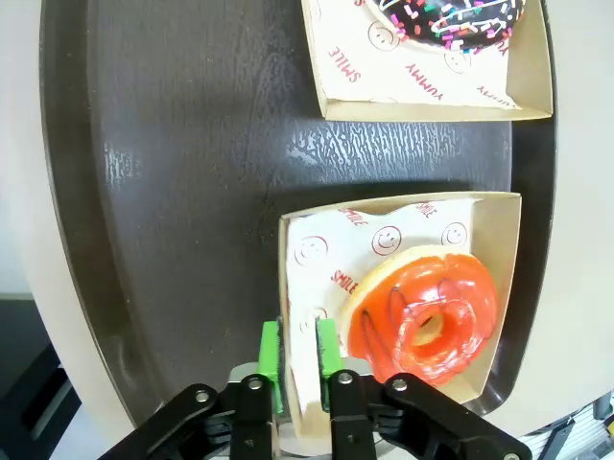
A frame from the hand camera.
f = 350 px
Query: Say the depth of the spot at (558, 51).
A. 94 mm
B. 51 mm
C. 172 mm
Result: C. 172 mm
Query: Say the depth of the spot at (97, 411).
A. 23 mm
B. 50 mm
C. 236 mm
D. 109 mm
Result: C. 236 mm
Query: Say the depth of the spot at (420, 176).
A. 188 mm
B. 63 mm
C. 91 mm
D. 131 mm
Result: A. 188 mm
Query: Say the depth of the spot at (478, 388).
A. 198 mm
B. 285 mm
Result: A. 198 mm
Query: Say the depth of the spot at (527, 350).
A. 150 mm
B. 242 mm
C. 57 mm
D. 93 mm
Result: B. 242 mm
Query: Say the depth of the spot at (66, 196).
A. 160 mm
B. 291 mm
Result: A. 160 mm
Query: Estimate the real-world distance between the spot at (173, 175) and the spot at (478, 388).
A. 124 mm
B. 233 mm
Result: B. 233 mm
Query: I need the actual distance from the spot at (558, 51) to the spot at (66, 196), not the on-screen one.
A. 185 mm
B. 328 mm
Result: B. 328 mm
